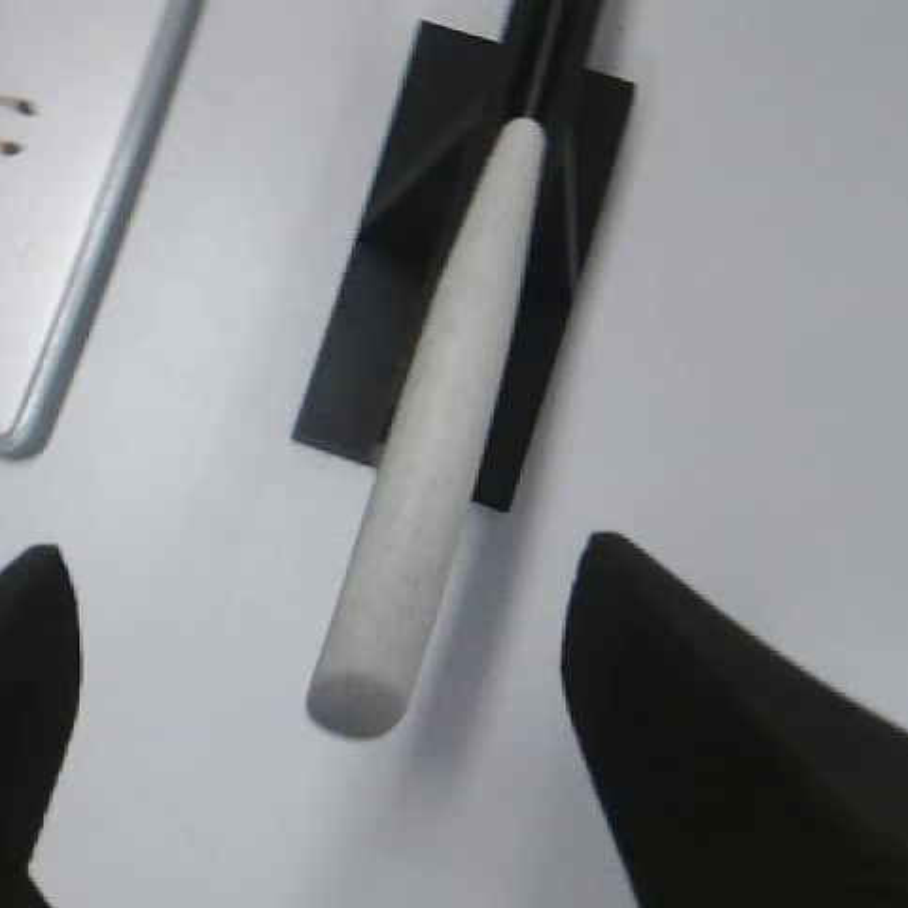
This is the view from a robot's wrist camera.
Whats the length of the white knife handle
In metres, please. Format: JSON
=> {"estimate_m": 0.127}
Tell me how wide the white knife handle is. In metres, please. Format: JSON
=> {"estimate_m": 0.018}
Give the 3D distance separating the white knife handle located at (x=362, y=685) and the black holder located at (x=362, y=388). In metres, please. Format: JSON
=> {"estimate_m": 0.159}
